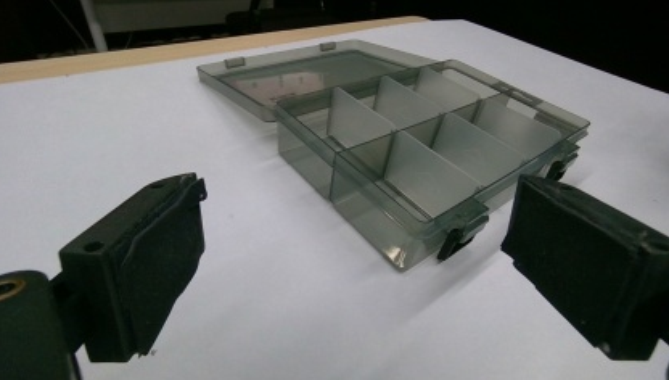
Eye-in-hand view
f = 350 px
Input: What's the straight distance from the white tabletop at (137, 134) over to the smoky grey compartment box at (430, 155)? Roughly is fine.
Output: It's about 204 mm.
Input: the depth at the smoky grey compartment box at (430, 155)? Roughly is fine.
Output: The smoky grey compartment box at (430, 155) sits about 201 mm away.
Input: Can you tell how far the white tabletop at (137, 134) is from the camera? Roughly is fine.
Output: Around 249 mm.
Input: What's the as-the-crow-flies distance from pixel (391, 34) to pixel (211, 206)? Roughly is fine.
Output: The distance is about 394 mm.
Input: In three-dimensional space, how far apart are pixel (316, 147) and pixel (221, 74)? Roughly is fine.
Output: Close to 176 mm.
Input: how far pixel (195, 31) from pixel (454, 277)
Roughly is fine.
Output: My estimate is 1684 mm.
